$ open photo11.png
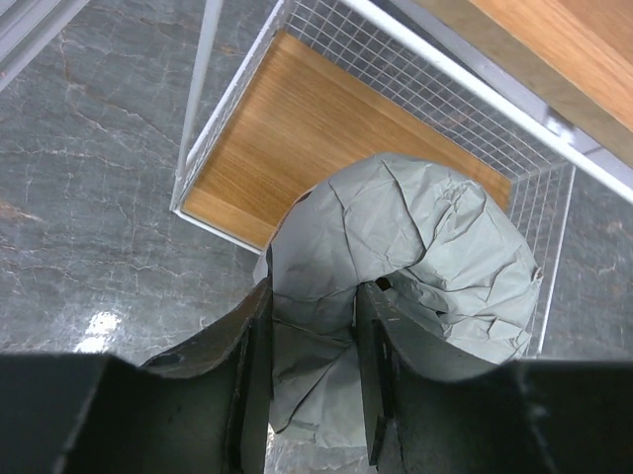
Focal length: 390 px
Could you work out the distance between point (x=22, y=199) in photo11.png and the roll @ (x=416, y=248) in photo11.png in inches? 10.5 inches.
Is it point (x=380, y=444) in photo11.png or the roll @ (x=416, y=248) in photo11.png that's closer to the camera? Point (x=380, y=444) in photo11.png.
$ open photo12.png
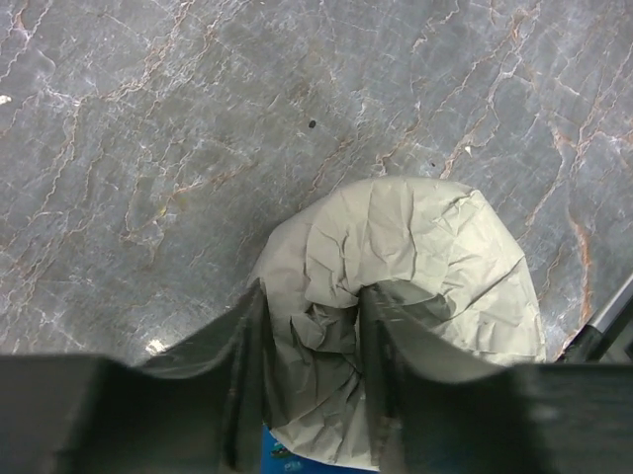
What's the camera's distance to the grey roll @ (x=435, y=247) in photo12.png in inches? 5.0 inches.
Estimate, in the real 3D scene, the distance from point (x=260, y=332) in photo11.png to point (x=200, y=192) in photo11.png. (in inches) 8.6 inches.
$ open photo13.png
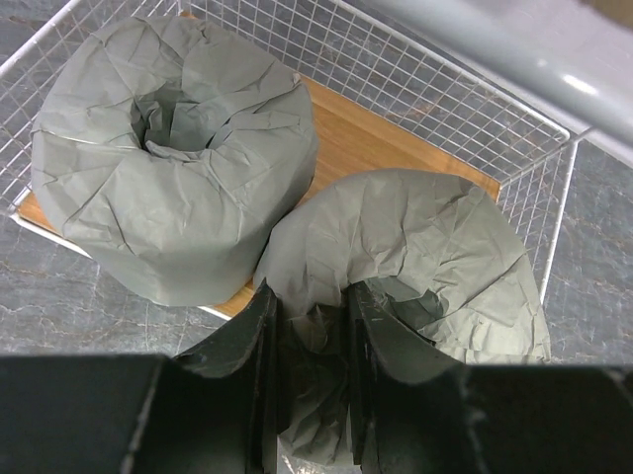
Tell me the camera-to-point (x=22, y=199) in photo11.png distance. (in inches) 10.1 inches.
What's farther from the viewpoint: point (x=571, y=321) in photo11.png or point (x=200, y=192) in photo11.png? Point (x=571, y=321) in photo11.png.
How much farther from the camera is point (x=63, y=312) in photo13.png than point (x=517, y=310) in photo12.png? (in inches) 3.7 inches.
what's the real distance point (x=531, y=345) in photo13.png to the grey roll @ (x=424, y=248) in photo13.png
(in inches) 2.0 inches.
